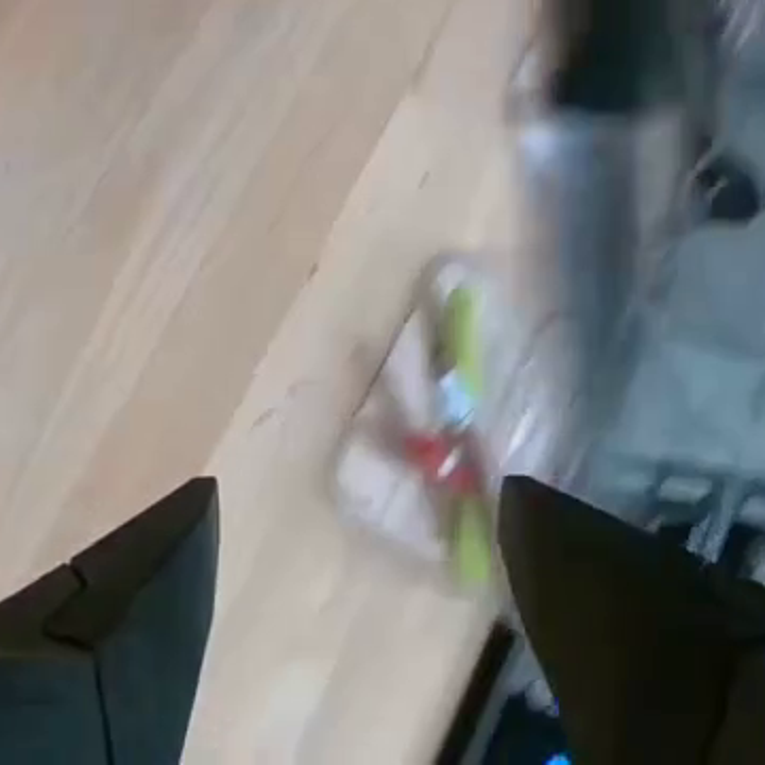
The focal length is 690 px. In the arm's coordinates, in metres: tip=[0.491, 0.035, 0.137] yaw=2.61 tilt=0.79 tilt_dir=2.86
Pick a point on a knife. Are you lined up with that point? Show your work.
Knife: at (462, 341)
Where the gripper would land if lowered straight down: (11, 390)
Error right in the image: about 0.223 m
Error up in the image: about -0.002 m
Image right, in the arm's axes = (cos(yaw), sin(yaw)) = (cos(2.61), sin(2.61)) = (-0.862, 0.507)
Image up, in the arm's axes = (-sin(yaw), cos(yaw)) = (-0.507, -0.862)
Move = error right * image right + error up * image up = 0.223 * (-0.862, 0.507) + (-0.002) * (-0.507, -0.862) = (-0.191, 0.115) m
Target = tip + move = (0.491, 0.035) + (-0.191, 0.115) = (0.300, 0.150) m
Length of the move = sqrt((-0.191)^2 + 0.115^2) = 0.223 m
Lined up (within 0.02 m)? 0.223 >= 0.02, so no
